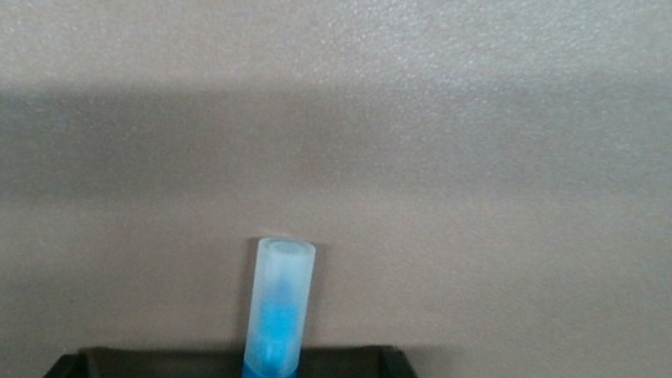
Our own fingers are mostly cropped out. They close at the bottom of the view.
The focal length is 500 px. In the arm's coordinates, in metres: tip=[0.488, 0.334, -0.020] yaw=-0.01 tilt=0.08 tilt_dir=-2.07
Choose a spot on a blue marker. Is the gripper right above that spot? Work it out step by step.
Blue marker: at (272, 367)
Where the gripper would land: (234, 361)
Error right in the picture: about 0.014 m
Error up in the picture: about 0.013 m
Picture right, in the arm's axes = (cos(yaw), sin(yaw)) = (cos(-0.01), sin(-0.01)) = (1.000, -0.010)
Picture up, in the arm's axes = (-sin(yaw), cos(yaw)) = (0.010, 1.000)
Move = error right * picture right + error up * picture up = 0.014 * (1.000, -0.010) + 0.013 * (0.010, 1.000) = (0.014, 0.013) m
New position = tip + move = (0.488, 0.334) + (0.014, 0.013) = (0.502, 0.347) m
Distance to move = sqrt(0.014^2 + 0.013^2) = 0.019 m
Lined up (within 0.02 m)? 0.019 < 0.02, so yes
